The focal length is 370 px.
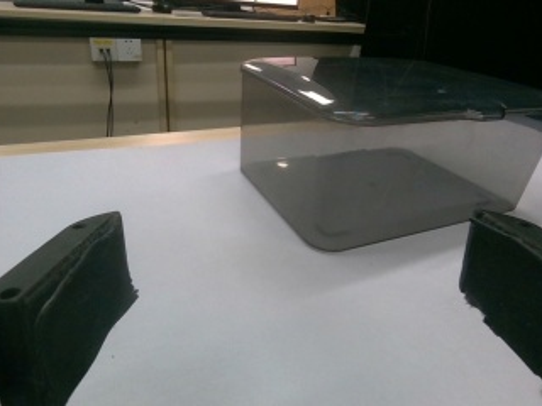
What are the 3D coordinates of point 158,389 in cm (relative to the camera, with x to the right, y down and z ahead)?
(-5.1, 8.5, 16.4)

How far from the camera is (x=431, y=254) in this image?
0.274m

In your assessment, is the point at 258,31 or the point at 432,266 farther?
the point at 258,31

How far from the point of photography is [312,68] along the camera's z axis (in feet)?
1.028

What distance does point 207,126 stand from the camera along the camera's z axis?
5.350ft

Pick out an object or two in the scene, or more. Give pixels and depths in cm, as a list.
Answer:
- box (388, 144): 23.1 cm

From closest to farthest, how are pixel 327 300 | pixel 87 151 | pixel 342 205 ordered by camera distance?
1. pixel 327 300
2. pixel 342 205
3. pixel 87 151

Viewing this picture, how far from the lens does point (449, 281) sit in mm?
248

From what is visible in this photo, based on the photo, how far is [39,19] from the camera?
44.30 inches

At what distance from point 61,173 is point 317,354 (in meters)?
0.281

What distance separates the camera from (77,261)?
0.209ft

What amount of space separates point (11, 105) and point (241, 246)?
1341 mm

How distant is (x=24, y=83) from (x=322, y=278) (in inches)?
54.11

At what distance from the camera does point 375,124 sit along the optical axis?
219 mm

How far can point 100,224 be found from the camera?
0.075m

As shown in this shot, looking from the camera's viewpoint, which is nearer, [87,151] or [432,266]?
[432,266]

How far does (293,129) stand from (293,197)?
5.0 cm

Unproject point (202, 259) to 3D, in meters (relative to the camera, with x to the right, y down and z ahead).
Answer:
(-0.046, 0.038, 0.245)
